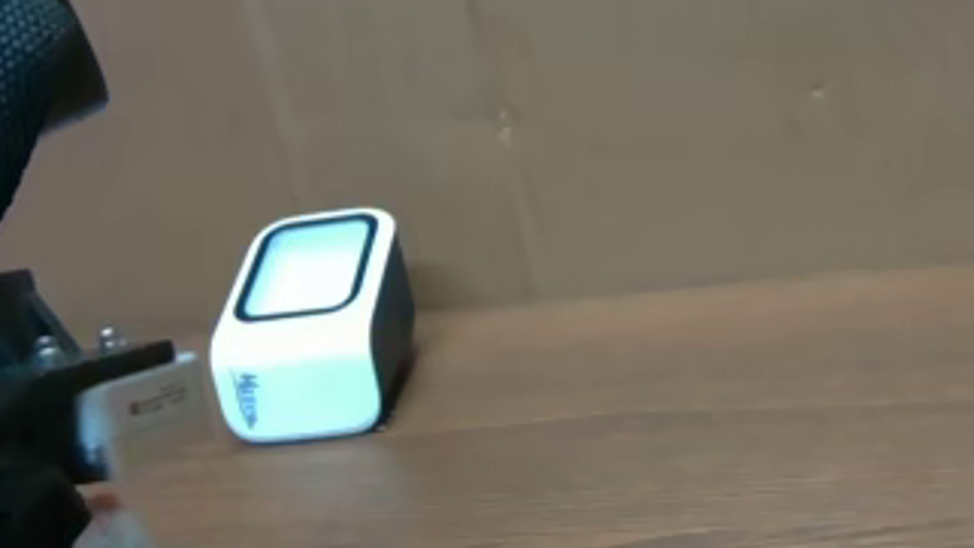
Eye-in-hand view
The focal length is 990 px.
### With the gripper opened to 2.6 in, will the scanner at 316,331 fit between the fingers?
No

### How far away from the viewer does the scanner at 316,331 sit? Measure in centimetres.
51.0 cm

